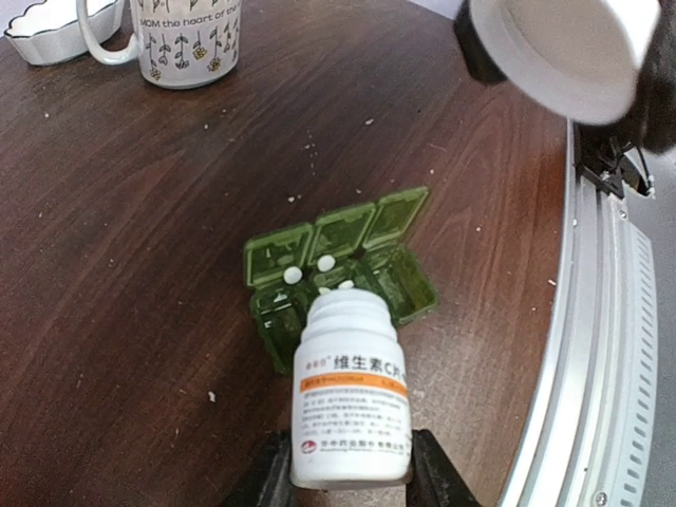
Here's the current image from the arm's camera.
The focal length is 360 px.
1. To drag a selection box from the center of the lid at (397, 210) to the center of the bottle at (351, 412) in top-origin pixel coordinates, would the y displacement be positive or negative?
positive
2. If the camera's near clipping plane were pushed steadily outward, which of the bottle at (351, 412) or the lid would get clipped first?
the bottle
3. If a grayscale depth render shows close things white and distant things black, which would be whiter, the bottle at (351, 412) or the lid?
the bottle
